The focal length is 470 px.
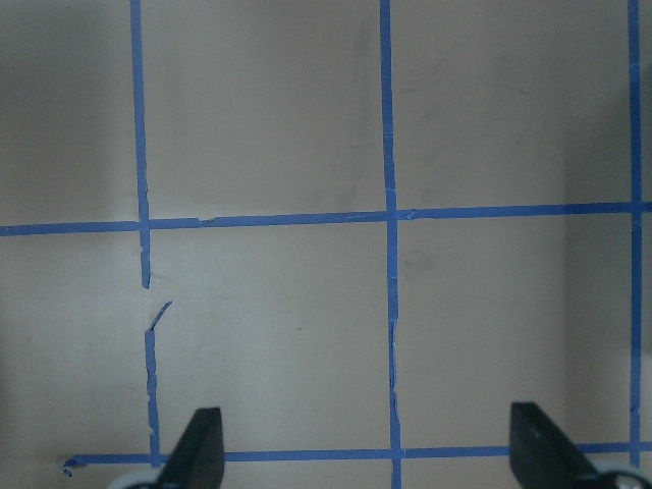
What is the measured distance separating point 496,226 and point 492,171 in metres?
0.054

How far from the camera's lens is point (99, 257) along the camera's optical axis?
18.71 inches

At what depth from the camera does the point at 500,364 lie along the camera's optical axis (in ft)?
1.551

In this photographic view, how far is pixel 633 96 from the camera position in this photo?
0.455 metres

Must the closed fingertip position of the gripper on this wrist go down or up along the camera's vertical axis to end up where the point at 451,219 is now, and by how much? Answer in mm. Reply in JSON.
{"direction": "up", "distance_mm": 81}

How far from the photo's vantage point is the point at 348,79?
0.460m

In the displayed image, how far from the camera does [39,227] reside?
0.475 metres

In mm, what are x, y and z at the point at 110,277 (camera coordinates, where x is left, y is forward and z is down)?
(224, 476, 37)

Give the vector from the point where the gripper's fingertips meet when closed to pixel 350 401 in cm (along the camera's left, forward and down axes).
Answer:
(-0.8, 31.8, 10.3)

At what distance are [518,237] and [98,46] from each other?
45.6 cm

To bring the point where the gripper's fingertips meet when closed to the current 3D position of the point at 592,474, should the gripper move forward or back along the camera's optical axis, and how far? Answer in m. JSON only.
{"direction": "back", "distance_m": 0.050}

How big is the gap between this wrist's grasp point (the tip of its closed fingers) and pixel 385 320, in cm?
31.7

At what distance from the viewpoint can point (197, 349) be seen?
47.8 cm

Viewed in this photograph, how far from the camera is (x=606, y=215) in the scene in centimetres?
46.2

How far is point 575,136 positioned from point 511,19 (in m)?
0.128

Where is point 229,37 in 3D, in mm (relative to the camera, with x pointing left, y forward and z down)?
(100, 460, -200)

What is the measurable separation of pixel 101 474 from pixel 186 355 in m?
0.157

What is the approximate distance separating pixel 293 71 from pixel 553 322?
35.7 cm

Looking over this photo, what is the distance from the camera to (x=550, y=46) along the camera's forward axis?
454mm

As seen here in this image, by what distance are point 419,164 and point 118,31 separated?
12.75 inches

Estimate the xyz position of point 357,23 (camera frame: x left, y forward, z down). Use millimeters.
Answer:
(-24, 457, -211)

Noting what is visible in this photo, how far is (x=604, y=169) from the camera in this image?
0.459 meters
